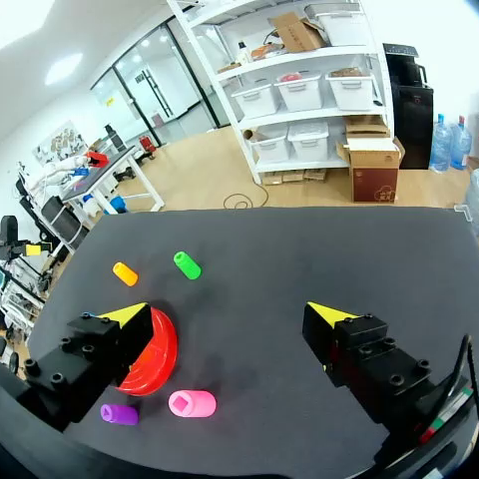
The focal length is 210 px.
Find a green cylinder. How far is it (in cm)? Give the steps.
Location: (183, 259)
Edge pixels: (175, 254), (198, 276)
Size in pixels = sqrt((198 - 175)^2 + (276 - 254)^2) = 32 px
True size: about 5.7 cm
Depth = focal length * true size / size in pixels = 210 * 5.7 / 32 = 37.4 cm
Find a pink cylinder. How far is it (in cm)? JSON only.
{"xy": [185, 403], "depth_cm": 18.4}
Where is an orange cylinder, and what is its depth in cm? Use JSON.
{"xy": [123, 271], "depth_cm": 41.0}
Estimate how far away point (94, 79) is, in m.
3.178
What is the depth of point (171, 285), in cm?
38.5
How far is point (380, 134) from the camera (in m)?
1.075
